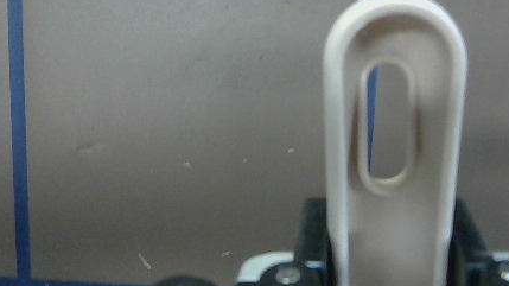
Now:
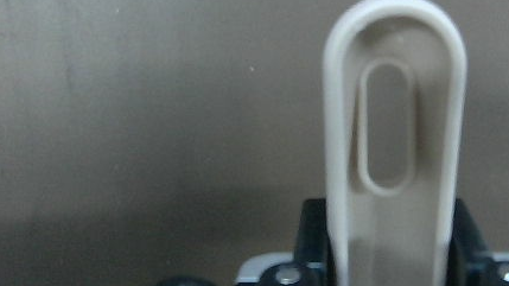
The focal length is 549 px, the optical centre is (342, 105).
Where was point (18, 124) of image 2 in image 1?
hidden
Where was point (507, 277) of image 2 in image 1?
on the gripper
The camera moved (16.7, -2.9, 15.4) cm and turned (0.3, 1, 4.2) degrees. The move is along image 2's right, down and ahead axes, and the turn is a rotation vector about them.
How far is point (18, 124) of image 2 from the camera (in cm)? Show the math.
Match in image 1: hidden, so can't triangulate
Depth ≈ 21.4 cm
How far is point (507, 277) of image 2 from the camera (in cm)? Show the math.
Match in image 1: it moves with the camera, so can't triangulate
Depth ≈ 10.4 cm
